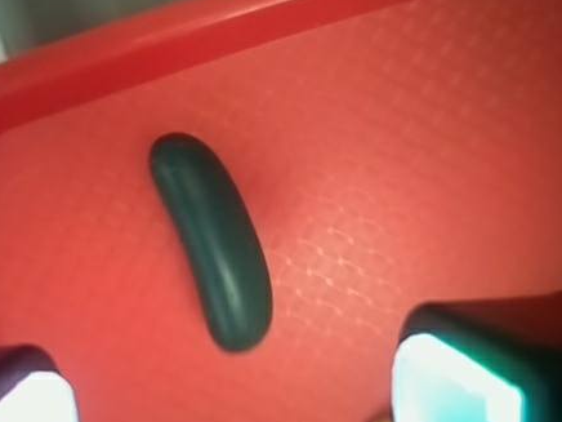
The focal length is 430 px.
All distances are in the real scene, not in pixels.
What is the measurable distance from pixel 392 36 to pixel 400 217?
7.1cm

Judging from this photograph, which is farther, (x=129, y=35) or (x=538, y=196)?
(x=538, y=196)

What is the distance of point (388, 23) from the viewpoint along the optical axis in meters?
0.167

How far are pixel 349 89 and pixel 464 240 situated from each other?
3.08 inches

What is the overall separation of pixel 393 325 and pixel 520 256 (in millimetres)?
62

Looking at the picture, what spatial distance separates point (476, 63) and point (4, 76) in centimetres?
17.9

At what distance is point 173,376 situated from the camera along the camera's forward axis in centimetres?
16.7

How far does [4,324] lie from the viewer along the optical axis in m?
0.153

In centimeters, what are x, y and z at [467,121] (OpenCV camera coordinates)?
(7.6, -3.6, 17.7)

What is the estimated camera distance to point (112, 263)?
158 mm

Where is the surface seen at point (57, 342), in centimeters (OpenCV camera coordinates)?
(-8.7, 5.2, 15.7)

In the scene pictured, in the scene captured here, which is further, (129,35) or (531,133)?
(531,133)

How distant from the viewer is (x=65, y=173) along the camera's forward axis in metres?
0.151

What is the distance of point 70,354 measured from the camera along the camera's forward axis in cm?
15.9

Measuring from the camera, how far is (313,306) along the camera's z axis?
17.4cm

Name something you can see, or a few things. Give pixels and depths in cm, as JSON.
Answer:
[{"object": "plastic pickle", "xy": [210, 239], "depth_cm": 14.2}, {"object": "red tray", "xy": [462, 116], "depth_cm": 17.6}]

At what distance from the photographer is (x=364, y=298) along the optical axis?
0.177 metres
